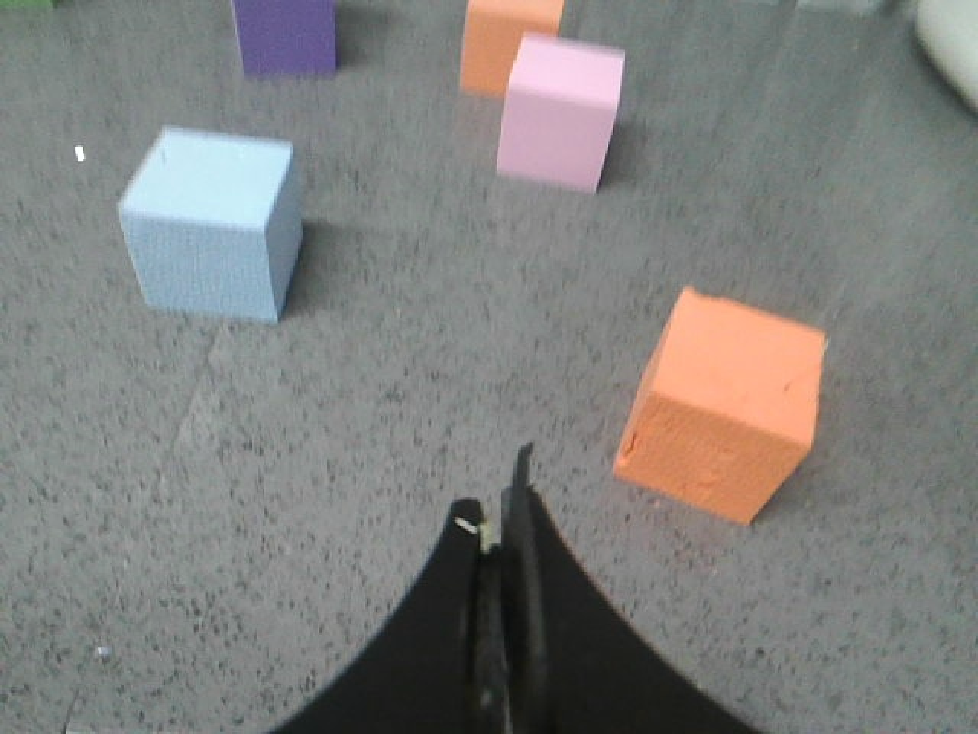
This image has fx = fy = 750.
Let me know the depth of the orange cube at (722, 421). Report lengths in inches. approximately 10.7 in
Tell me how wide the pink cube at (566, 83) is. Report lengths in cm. approximately 6.0 cm
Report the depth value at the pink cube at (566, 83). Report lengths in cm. approximately 41.5 cm
